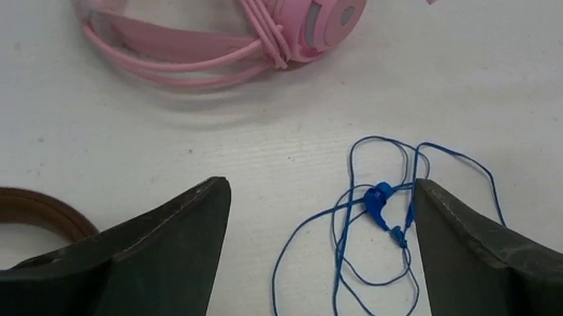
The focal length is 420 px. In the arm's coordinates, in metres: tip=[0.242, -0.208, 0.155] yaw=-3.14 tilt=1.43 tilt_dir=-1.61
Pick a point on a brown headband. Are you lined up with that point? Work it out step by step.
Brown headband: at (26, 206)
Spot straight below the gripper: (270, 276)
Gap right in the image: about -0.145 m
Gap up in the image: about 0.026 m
Image right, in the arm's axes = (cos(yaw), sin(yaw)) = (cos(-3.14), sin(-3.14)) = (-1.000, -0.002)
Image up, in the arm's axes = (-sin(yaw), cos(yaw)) = (0.002, -1.000)
Move = gap right * image right + gap up * image up = -0.145 * (-1.000, -0.002) + 0.026 * (0.002, -1.000) = (0.145, -0.026) m
New position = tip + move = (0.242, -0.208) + (0.145, -0.026) = (0.387, -0.234) m
Distance to move = sqrt(0.145^2 + (-0.026)^2) = 0.147 m
Lined up (within 0.02 m)? 0.147 >= 0.02, so no
